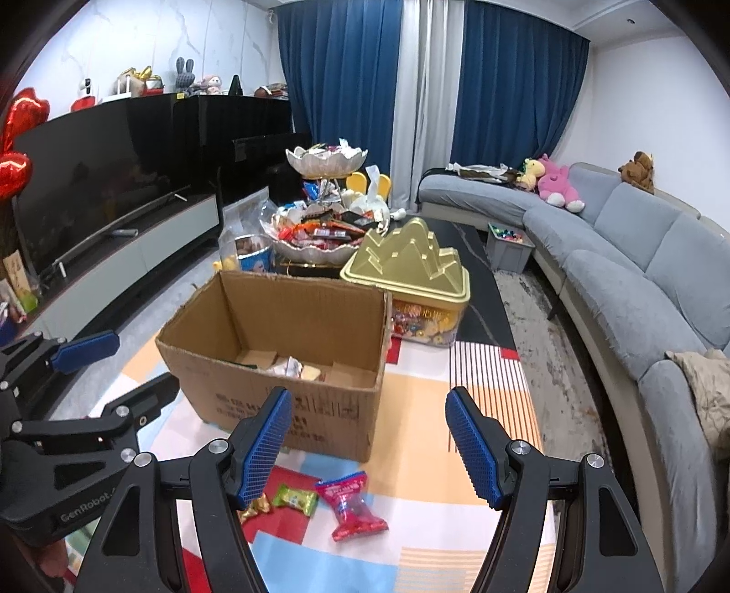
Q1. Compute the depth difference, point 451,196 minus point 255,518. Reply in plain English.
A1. The depth of point 451,196 minus the depth of point 255,518 comes out to 1469 mm.

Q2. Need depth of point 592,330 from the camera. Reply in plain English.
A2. The estimated depth of point 592,330 from the camera is 811 mm.

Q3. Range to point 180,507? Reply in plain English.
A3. By my estimate, point 180,507 is 213 mm from the camera.

